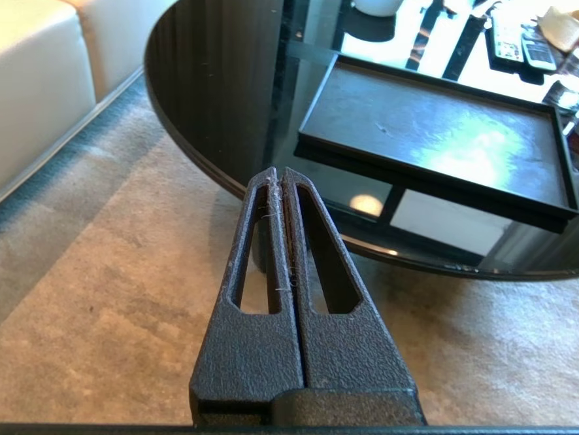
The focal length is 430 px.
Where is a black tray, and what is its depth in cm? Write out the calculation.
Pixel: (449, 139)
Opposite edges: (314, 98), (571, 174)
Apparent span = √((571 - 314)² + (174 - 98)²) = 268 px
True span ≈ 36.0 cm
Depth = focal length · true span / apparent span = 430 · 36.0 / 268 = 57.8 cm
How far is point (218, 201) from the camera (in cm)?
109.7
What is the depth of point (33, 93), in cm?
88.2
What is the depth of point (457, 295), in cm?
94.8
